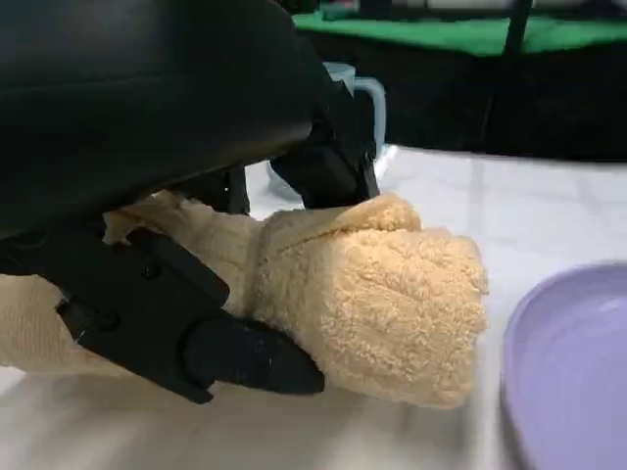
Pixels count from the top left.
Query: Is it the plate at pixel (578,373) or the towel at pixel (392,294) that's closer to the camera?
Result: towel
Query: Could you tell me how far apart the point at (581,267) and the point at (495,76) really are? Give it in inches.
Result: 21.0
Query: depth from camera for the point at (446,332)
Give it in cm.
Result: 9.8
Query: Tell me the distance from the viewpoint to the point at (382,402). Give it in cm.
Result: 15.2
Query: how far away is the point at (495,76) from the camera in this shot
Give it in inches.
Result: 24.3
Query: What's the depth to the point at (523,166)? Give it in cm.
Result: 37.7
